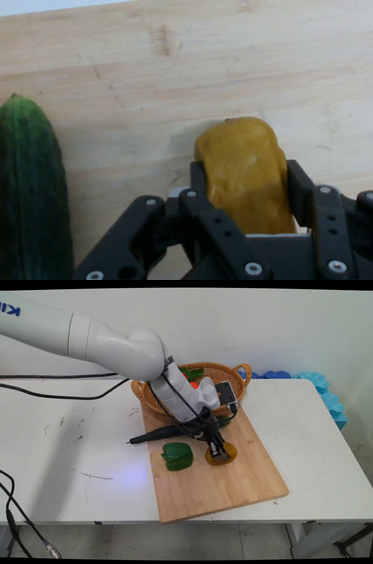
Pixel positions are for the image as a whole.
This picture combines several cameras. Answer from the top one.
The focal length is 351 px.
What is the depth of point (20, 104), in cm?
19.2
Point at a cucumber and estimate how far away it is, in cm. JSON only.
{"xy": [29, 198], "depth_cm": 17.8}
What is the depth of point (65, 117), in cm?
20.9
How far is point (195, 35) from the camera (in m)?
0.22
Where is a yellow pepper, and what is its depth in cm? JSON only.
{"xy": [248, 175], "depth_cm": 17.2}
